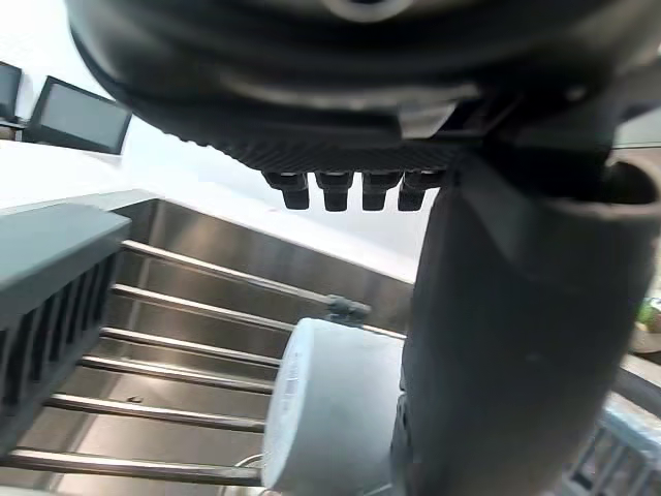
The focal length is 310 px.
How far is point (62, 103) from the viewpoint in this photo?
5.151 feet

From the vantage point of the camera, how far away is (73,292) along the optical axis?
12.1 cm

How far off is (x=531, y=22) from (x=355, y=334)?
3.81 inches

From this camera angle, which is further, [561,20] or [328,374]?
[328,374]

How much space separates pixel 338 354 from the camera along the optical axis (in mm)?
109

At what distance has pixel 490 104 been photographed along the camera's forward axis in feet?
0.160

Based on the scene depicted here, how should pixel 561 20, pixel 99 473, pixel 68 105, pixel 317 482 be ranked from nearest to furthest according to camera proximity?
1. pixel 561 20
2. pixel 317 482
3. pixel 99 473
4. pixel 68 105

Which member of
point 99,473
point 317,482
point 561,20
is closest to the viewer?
point 561,20

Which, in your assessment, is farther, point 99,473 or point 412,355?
point 99,473

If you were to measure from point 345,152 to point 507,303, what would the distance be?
0.137ft

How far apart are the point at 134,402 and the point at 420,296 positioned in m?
0.178

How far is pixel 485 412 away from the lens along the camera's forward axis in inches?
2.12

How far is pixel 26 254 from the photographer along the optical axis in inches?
3.95

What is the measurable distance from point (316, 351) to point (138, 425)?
127mm

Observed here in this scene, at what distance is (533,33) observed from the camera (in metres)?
0.039

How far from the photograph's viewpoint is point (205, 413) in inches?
6.65

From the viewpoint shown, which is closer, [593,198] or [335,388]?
[593,198]

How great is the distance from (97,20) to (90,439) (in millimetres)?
196

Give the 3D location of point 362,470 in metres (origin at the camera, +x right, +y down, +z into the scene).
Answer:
(0.005, 0.068, 0.100)

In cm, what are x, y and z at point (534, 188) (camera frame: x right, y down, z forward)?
(2.8, -1.1, 4.5)

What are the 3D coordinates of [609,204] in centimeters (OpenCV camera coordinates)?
(3.7, -0.8, 4.3)

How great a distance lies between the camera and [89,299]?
136 mm
